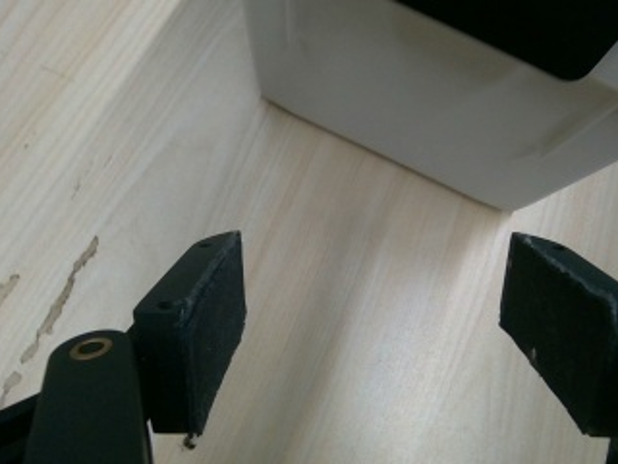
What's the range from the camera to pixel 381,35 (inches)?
5.6 inches
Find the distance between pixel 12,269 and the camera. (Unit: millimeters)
202 millimeters
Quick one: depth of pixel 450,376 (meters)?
0.199 meters
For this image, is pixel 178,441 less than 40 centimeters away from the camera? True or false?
True
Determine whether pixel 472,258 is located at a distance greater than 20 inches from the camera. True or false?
False
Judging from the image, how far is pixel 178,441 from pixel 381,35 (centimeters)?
18.3 centimeters
